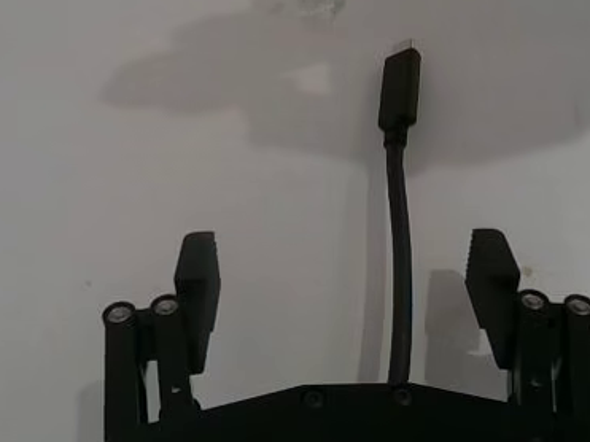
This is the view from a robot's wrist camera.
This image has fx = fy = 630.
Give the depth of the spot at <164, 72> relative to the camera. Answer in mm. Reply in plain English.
Looking through the camera, the spot at <164, 72> is about 222 millimeters away.

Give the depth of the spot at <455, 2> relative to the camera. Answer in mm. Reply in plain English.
Looking through the camera, the spot at <455, 2> is about 233 millimeters away.

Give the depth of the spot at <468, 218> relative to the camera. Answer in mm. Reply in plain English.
Looking through the camera, the spot at <468, 218> is about 190 millimeters away.

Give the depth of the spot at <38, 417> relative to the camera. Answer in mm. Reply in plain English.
Looking through the camera, the spot at <38, 417> is about 173 millimeters away.

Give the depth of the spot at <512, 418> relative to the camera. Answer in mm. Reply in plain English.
Looking through the camera, the spot at <512, 418> is about 111 millimeters away.

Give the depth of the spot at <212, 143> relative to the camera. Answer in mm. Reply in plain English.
Looking through the camera, the spot at <212, 143> is about 208 millimeters away.

